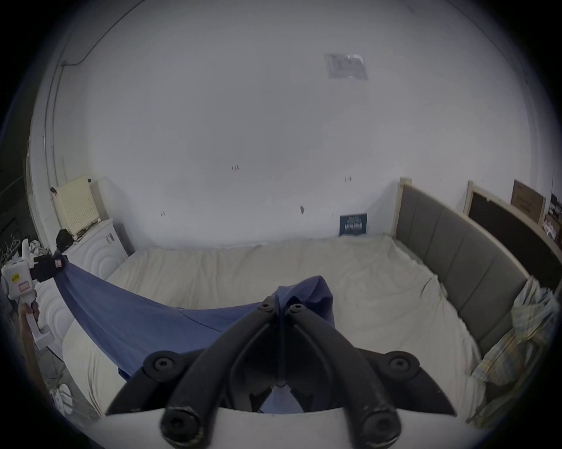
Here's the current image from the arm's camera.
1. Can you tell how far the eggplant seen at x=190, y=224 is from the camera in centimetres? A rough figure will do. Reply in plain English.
I'd need a view that shows the eggplant, and this one doesn't.
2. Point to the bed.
x=212, y=273
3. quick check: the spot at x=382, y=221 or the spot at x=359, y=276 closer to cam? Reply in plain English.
Of the spot at x=382, y=221 and the spot at x=359, y=276, the shallower in depth is the spot at x=359, y=276.
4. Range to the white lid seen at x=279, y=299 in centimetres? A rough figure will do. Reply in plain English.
This image doesn't seem to have a white lid in it.
